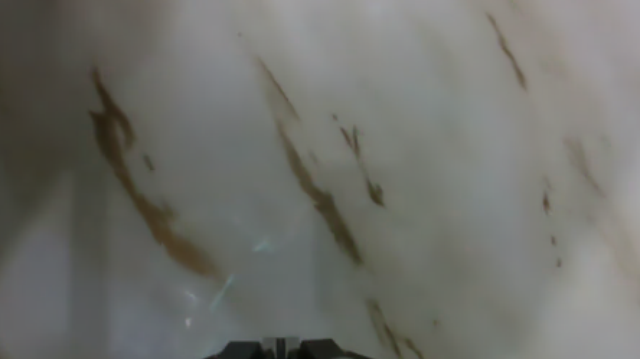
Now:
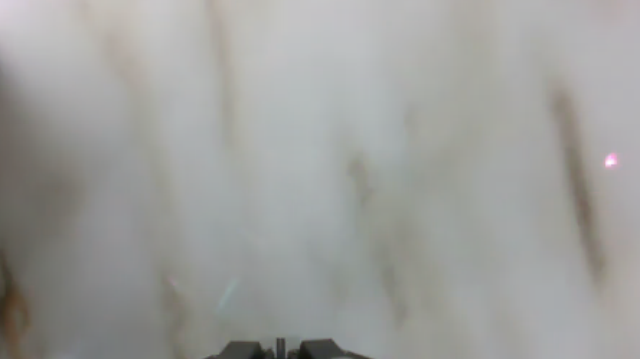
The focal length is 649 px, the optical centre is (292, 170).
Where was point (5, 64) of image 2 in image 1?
out of view
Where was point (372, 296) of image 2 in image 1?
[487, 62]
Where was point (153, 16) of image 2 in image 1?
out of view
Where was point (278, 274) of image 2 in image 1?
[386, 54]
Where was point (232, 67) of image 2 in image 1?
out of view
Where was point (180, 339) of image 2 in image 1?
[292, 135]
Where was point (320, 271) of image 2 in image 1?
[430, 45]
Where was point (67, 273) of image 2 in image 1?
[165, 84]
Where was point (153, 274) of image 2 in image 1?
[255, 73]
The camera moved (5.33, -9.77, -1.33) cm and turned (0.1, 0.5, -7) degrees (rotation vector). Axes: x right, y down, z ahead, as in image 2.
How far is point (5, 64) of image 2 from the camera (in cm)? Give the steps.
Match in image 1: out of view, so can't triangulate
Estimated depth ≈ 32.2 cm
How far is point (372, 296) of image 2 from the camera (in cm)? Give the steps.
Match in image 1: (487, 62)
Lens distortion: small
Corrected for the turn = (487, 62) rotated by (-0.1, -0.5, 7) degrees = (492, 88)
Disparity in y = 88 - 296 = -208 px
Pixels from centre = 88 - 170 = -82 px
Depth = (focal length · move down - pixels from centre · move ahead) / disparity = (649 · (-9.77) - (-82) · (-1.33)) / (-208) = (-6340.73 - 109.06) / (-208) = -6449.79 / (-208) = 31.0 cm
